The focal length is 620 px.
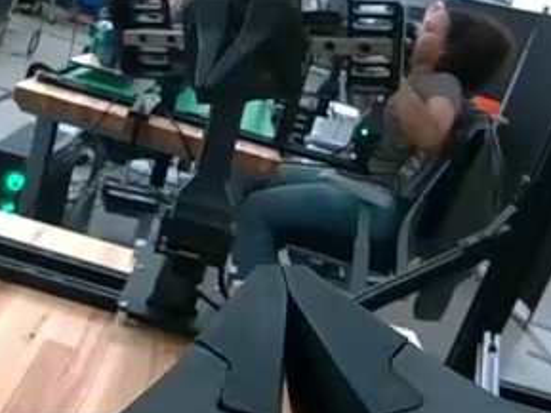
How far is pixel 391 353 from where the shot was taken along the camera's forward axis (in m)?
0.07

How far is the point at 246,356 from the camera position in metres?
0.07

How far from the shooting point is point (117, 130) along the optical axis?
1.69 metres

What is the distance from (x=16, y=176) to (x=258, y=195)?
0.88 metres

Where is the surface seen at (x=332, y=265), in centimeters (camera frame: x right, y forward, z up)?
(17.4, 196.9, -18.4)

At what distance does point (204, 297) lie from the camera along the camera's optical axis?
2.453 feet

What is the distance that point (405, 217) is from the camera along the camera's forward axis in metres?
1.96

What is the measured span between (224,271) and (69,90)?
4.012 ft

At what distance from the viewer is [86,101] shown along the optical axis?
1682 mm

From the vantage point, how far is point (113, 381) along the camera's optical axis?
619mm

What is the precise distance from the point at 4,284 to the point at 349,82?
0.53m

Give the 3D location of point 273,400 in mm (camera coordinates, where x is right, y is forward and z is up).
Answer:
(0, 63, -20)

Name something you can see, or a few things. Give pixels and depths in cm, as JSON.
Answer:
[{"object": "person", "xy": [416, 98], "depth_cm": 184.8}]

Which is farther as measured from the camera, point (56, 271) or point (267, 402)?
point (56, 271)

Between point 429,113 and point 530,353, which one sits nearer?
point 429,113

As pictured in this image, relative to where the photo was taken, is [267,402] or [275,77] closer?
[267,402]

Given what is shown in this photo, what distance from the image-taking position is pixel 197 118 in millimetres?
1780

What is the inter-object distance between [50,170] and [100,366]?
4.575ft
